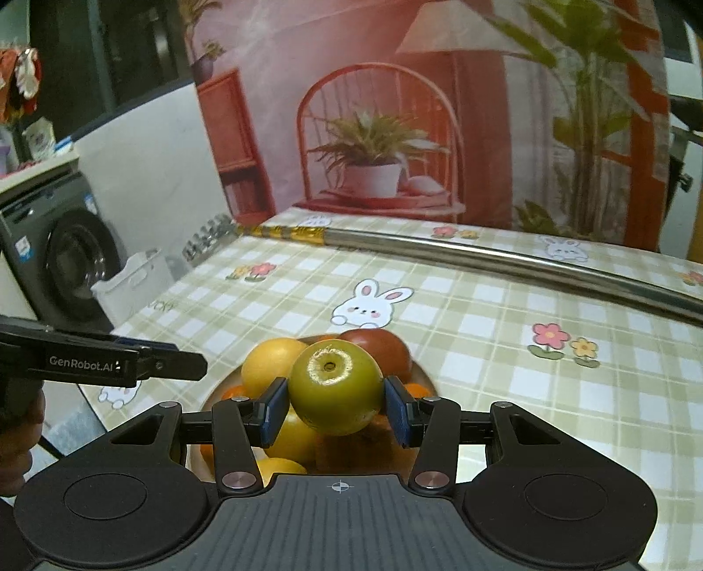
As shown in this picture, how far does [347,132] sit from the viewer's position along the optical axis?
0.72 m

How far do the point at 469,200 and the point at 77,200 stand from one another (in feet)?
5.14

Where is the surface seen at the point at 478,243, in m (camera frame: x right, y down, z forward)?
(0.218, -0.100, 0.470)

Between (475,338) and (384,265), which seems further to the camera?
(384,265)

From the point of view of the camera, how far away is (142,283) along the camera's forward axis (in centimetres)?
113.0

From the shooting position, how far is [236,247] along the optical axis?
62.3cm

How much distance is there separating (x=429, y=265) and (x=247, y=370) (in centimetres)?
29.4

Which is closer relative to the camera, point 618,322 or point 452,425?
point 452,425

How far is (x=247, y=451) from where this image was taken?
6.9cm

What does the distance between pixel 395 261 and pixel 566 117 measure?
1.634ft

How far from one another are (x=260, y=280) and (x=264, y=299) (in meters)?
0.06

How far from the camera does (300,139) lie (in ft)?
2.57

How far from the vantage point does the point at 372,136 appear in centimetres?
69.9

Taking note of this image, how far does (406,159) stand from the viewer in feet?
2.30

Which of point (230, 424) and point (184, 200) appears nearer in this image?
point (230, 424)

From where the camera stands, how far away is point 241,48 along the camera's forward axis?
66.0 centimetres

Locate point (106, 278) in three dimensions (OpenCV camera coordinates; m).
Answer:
(-1.067, -0.135, 1.247)

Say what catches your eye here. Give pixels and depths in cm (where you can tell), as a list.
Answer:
- green apple (336, 387): 12.5 cm
- fruit plate (211, 400)
